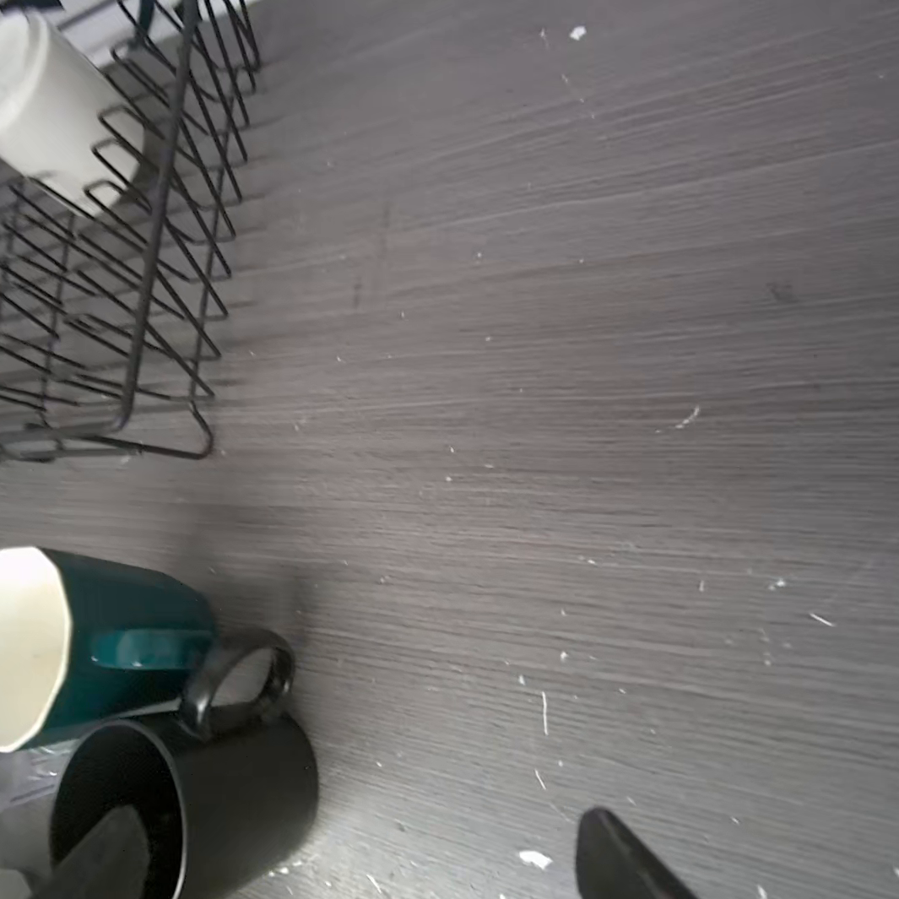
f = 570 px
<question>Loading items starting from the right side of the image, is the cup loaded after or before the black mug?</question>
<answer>after</answer>
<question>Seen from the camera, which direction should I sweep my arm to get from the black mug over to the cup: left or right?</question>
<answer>left</answer>
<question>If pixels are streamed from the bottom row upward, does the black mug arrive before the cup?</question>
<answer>yes</answer>
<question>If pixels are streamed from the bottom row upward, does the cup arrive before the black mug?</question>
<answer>no</answer>
